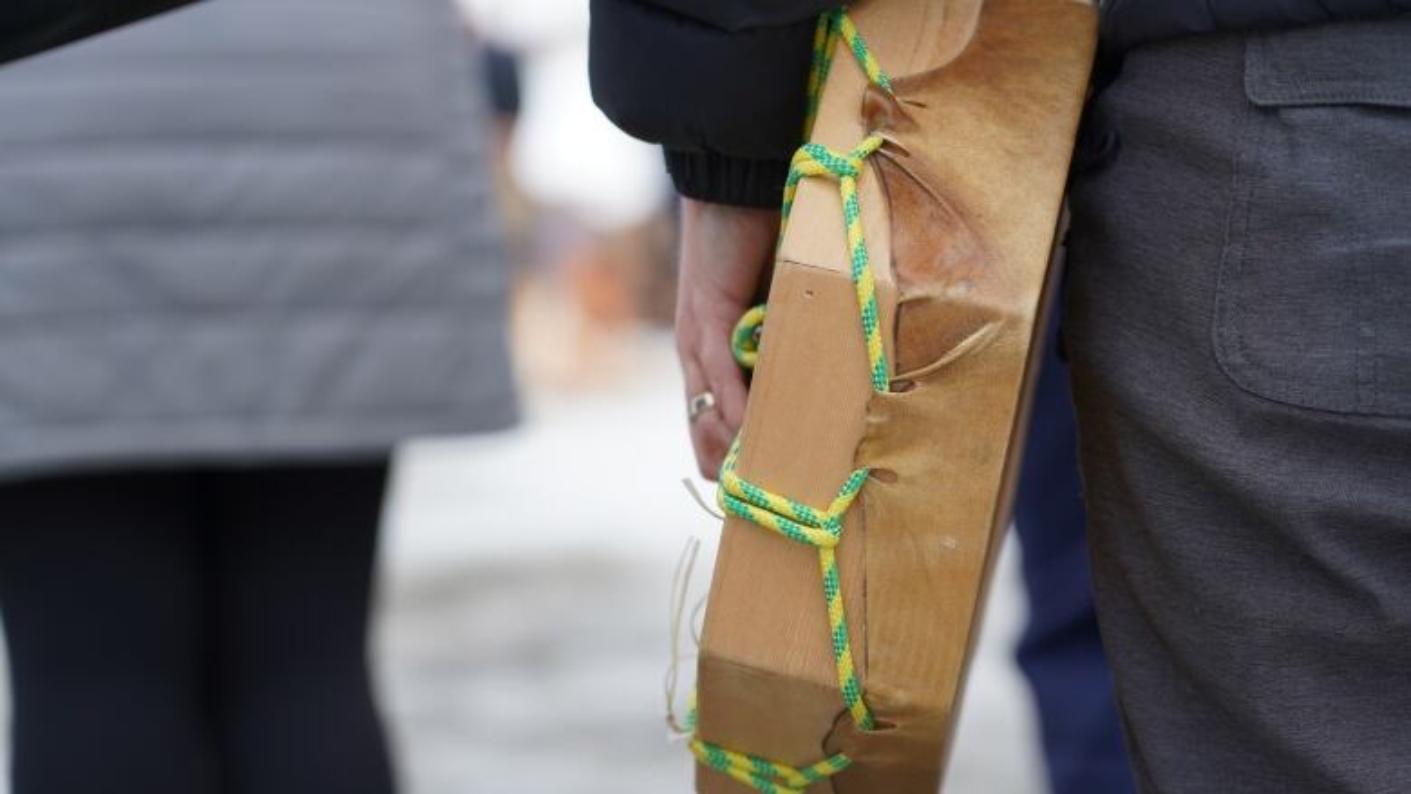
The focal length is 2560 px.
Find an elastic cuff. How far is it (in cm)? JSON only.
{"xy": [728, 178], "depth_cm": 142.1}
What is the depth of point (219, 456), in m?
1.803
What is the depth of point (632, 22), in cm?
135.8
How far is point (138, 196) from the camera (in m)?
1.806
